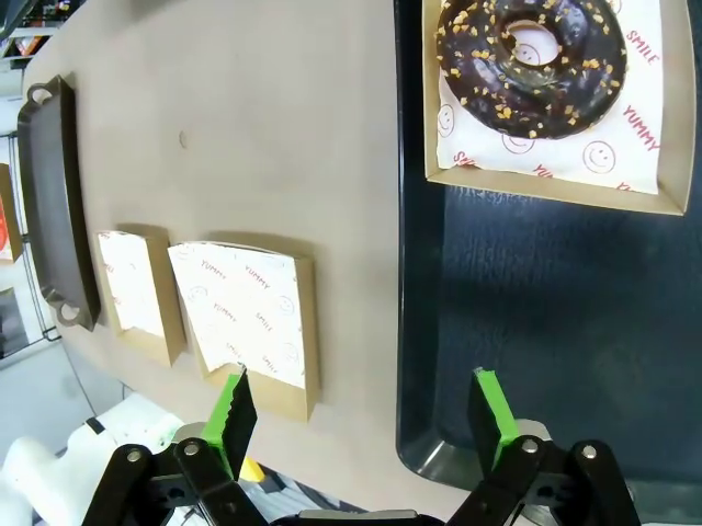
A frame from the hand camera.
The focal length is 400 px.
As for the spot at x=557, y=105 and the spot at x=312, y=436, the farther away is the spot at x=312, y=436.
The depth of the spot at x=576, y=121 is 15 centimeters.
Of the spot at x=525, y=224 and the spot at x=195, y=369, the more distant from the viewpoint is the spot at x=195, y=369.
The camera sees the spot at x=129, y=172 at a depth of 38 centimeters.
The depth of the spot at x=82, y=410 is 347 centimeters.
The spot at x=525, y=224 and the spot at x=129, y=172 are 39 centimeters apart.
